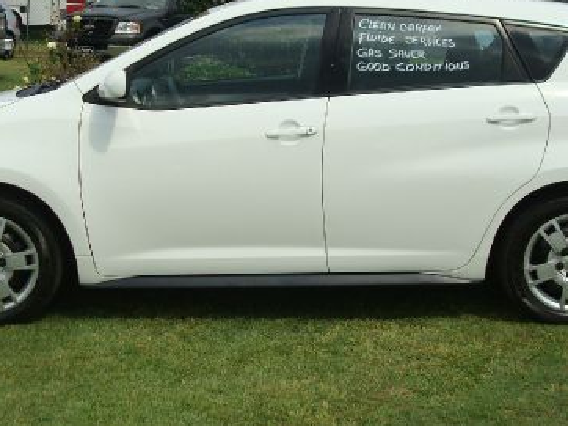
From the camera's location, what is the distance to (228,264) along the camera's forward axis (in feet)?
17.4

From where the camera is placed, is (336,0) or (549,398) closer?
(549,398)

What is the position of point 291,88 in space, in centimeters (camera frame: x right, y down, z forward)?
(3, -61, 529)

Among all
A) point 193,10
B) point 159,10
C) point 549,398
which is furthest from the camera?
point 159,10

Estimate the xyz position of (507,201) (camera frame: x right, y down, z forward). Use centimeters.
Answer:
(111, -5, 532)

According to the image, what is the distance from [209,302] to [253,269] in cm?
61

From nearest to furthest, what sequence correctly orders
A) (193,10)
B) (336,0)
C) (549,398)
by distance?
(549,398), (336,0), (193,10)

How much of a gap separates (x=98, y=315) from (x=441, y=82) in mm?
2128

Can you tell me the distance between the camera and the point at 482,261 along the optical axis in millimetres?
5410

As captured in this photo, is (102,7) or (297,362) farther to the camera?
(102,7)

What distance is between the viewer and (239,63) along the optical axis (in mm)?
5412

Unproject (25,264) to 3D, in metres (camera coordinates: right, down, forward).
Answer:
(-1.27, 0.25, 5.31)

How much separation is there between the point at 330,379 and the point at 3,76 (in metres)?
16.6

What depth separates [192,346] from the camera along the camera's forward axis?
516 cm

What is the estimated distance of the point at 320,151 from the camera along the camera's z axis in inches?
205

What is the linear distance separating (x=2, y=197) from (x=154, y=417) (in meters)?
1.54

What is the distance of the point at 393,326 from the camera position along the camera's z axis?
551 centimetres

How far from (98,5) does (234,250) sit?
16.7 metres

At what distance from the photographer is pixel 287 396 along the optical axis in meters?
4.55

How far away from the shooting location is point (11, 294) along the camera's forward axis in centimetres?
533

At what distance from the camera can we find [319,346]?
5200 millimetres

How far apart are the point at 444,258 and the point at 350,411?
1.23 meters

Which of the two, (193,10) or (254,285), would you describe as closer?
(254,285)
